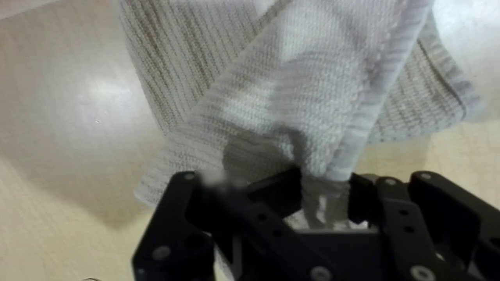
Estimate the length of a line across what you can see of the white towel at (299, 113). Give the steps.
Actual size ~ 24.6 cm
Endpoints: (153, 113), (470, 113)
Size in the image = 470 - 153 = 317 px
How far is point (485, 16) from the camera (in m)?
0.19
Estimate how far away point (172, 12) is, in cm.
21.3
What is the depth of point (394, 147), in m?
0.23
